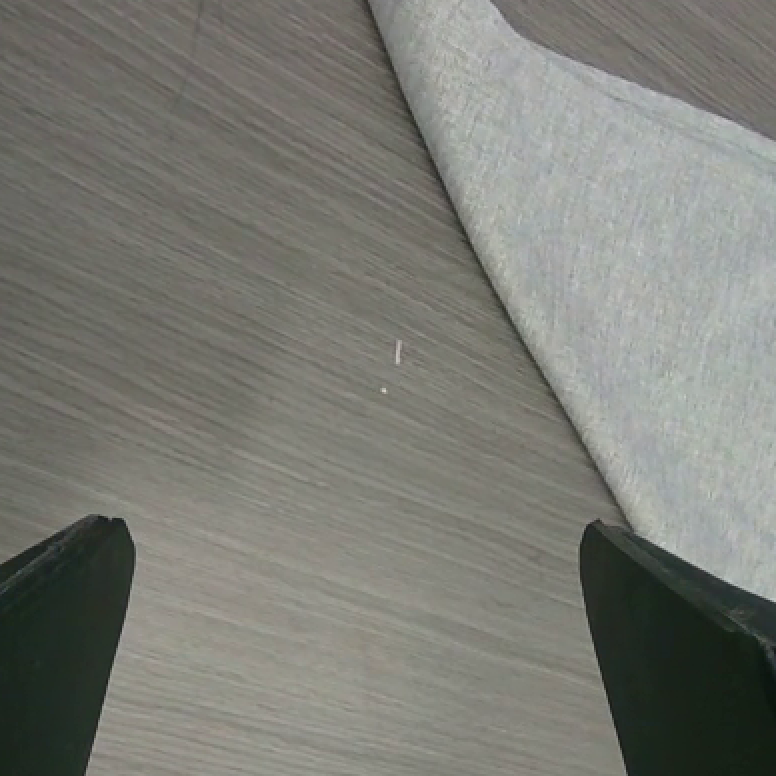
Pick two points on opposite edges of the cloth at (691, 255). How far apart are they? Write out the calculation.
Real size: about 18.7 cm
Endpoints: (591, 452), (753, 135)
Apparent size = sqrt((753 - 591)^2 + (452 - 135)^2) = 356 px
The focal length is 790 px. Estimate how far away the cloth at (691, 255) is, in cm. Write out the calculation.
Distance from the camera = focal length * real size / apparent size = 790 * 18.7 / 356 = 41.5 cm
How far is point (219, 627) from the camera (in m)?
0.32
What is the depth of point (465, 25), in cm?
33.7
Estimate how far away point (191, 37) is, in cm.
29.9
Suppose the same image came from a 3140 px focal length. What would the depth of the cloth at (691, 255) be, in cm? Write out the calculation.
Distance from the camera = focal length * real size / apparent size = 3140 * 18.7 / 356 = 164.9 cm
